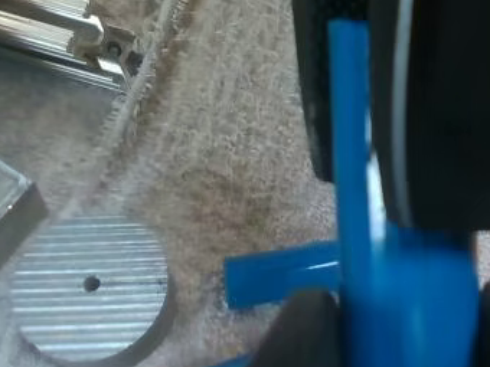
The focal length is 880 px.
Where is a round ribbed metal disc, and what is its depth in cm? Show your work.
Position in the image: (90, 285)
Endpoints: (12, 295), (170, 295)
Span in the image = 170 − 12 = 158 px
Physical span ≈ 4.7 cm
Distance = focal length × physical span / span in the image = 880 × 4.7 / 158 = 26.2 cm
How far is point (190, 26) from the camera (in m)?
0.351
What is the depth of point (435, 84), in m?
0.080
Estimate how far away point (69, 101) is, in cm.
32.9
